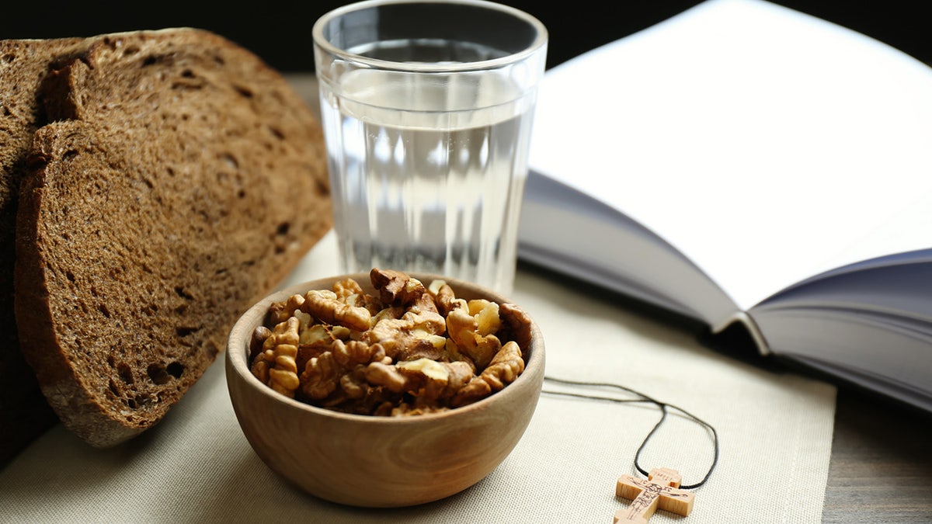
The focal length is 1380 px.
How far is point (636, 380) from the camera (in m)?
0.507
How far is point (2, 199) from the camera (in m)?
0.441
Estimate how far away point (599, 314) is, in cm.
55.3
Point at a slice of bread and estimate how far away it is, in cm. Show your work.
Pixel: (158, 219)
Endpoints: (76, 432), (224, 40)
Size in pixels = √((224 − 76)² + (432 − 40)²) = 419 px
Real size ≈ 14.9 cm
Depth = focal length × real size / size in pixels = 1380 × 14.9 / 419 = 49.1 cm
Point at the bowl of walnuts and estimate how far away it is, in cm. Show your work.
Pixel: (385, 386)
Endpoints: (228, 389), (541, 380)
Size in pixels = √((541 − 228)² + (389 − 380)²) = 313 px
Real size ≈ 9.4 cm
Depth = focal length × real size / size in pixels = 1380 × 9.4 / 313 = 41.4 cm
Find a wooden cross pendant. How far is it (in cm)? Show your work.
Pixel: (652, 495)
Endpoints: (616, 496), (694, 494)
Size in pixels = √((694 − 616)² + (496 − 494)²) = 78 px
Real size ≈ 2.5 cm
Depth = focal length × real size / size in pixels = 1380 × 2.5 / 78 = 44.2 cm
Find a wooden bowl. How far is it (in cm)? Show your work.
Pixel: (379, 439)
Endpoints: (237, 417), (519, 436)
Size in pixels = √((519 − 237)² + (436 − 417)²) = 283 px
Real size ≈ 8.4 cm
Depth = focal length × real size / size in pixels = 1380 × 8.4 / 283 = 41.0 cm
